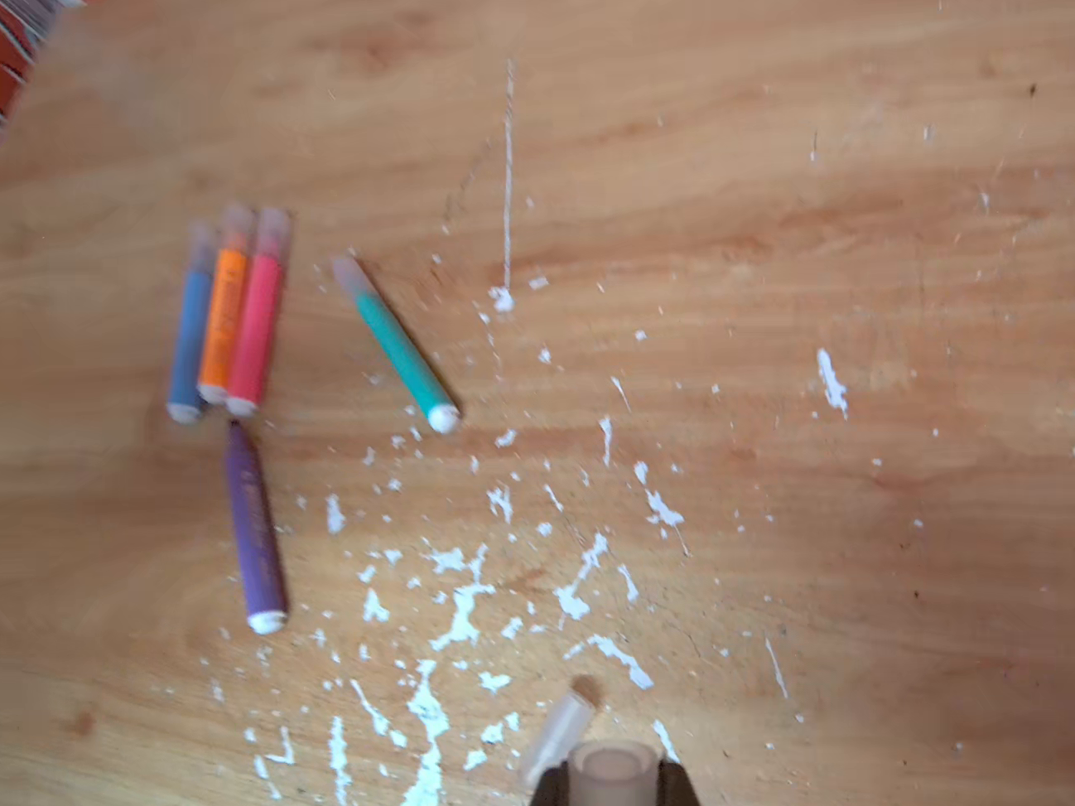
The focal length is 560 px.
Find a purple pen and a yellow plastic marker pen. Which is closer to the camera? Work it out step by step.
Purple pen: pixel (248, 493), depth ≈ 30.1 cm
Yellow plastic marker pen: pixel (237, 216), depth ≈ 37.8 cm
Compare the depths: 30.1 < 37.8
Closer: purple pen
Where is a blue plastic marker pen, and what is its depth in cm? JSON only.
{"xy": [187, 403], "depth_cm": 33.5}
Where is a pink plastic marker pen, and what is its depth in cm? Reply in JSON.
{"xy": [248, 375], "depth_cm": 32.7}
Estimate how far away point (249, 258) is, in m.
0.37
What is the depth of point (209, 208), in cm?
40.3
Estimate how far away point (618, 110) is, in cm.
32.2
